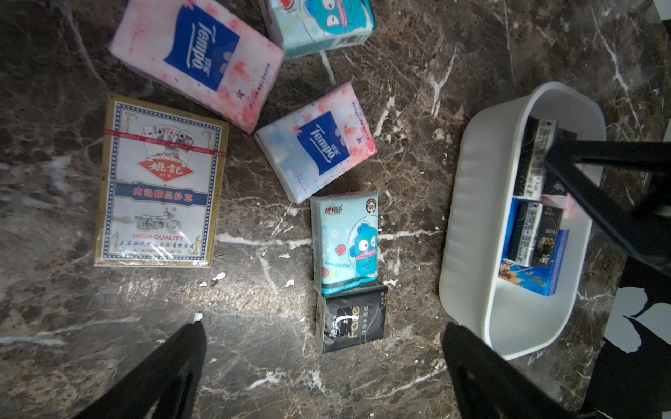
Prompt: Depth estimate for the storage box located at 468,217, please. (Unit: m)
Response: Close to 0.230 meters.

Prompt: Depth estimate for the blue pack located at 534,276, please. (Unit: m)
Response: Close to 0.274 meters.

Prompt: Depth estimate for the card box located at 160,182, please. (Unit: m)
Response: Close to 0.136 meters.

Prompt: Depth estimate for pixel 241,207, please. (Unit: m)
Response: Close to 0.174 meters.

